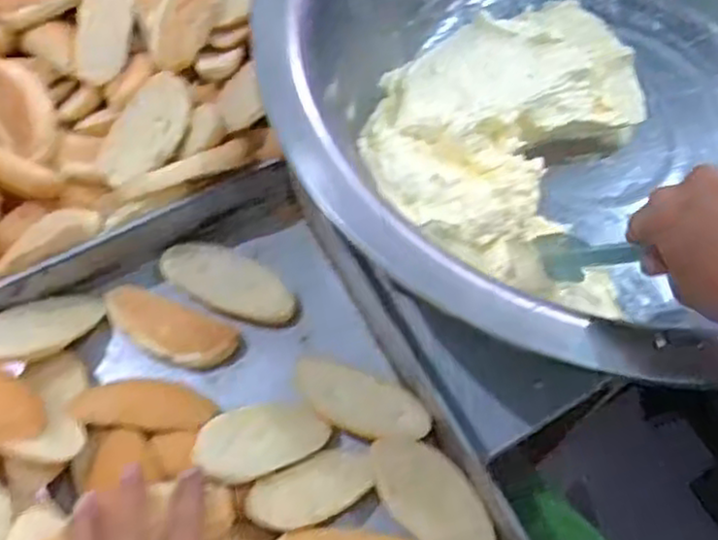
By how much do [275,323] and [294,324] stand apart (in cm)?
1.5

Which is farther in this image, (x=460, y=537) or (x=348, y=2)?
(x=348, y=2)

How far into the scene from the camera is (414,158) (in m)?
0.489

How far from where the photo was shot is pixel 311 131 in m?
0.402

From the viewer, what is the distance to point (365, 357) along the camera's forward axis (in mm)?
500

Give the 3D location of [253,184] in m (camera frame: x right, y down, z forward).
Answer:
(-0.074, -0.063, 0.514)

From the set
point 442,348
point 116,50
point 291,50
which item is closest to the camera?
point 291,50

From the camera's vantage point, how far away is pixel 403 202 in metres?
0.482

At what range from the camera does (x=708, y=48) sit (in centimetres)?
58.7

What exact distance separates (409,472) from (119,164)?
0.291 m

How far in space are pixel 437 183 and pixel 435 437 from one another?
0.167 metres

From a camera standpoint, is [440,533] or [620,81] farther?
[620,81]

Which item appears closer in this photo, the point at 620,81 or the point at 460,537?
the point at 460,537

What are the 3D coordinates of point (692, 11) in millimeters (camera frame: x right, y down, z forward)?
(299, -232, 588)

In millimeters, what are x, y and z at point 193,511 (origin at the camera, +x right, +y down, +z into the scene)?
(-83, 123, 393)

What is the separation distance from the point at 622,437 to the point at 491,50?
2.355ft

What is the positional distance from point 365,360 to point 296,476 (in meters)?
0.091

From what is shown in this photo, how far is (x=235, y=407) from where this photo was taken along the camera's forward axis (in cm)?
49.1

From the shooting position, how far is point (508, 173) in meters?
0.470

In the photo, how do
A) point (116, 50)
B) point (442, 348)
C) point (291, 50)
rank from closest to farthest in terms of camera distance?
point (291, 50)
point (442, 348)
point (116, 50)

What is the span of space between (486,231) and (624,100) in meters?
0.180

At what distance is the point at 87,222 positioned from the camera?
0.492 meters

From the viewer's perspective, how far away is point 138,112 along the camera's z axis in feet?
1.683
